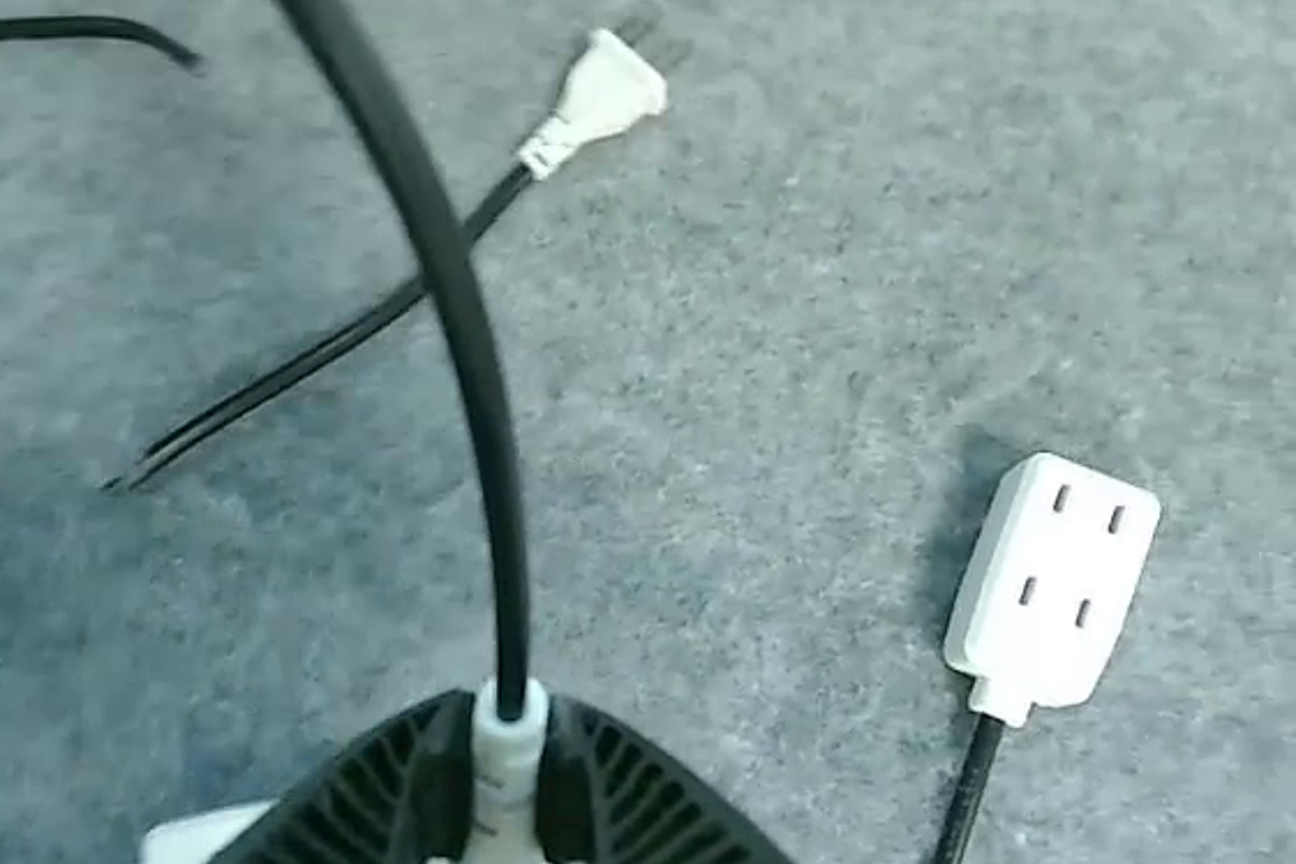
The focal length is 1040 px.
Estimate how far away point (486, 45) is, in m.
0.273
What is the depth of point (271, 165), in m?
0.268
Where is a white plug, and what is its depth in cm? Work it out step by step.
Pixel: (1061, 546)
Endpoints: (999, 719), (1092, 470)
Apparent size = sqrt((1092 - 999)^2 + (719 - 470)^2) = 266 px
Physical size: about 5.6 cm
Depth = focal length * physical size / apparent size = 1040 * 5.6 / 266 = 21.9 cm
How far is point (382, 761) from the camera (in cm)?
11.4
